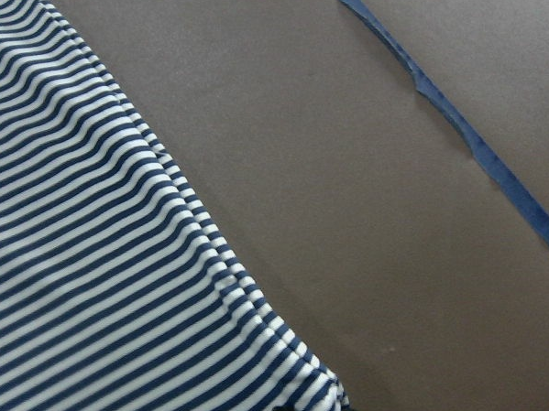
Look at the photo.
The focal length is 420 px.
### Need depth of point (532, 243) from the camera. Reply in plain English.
Measured from the camera, point (532, 243) is 182 mm away.

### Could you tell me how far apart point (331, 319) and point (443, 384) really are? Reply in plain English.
Point (443, 384) lies at a distance from point (331, 319) of about 49 mm.

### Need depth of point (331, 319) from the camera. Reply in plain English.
Along the camera's viewing axis, point (331, 319) is 169 mm out.

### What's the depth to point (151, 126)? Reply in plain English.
By my estimate, point (151, 126) is 195 mm from the camera.

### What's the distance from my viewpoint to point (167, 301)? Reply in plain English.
From the lens, point (167, 301) is about 163 mm away.

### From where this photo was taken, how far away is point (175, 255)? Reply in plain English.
The range from the camera to point (175, 255) is 170 mm.

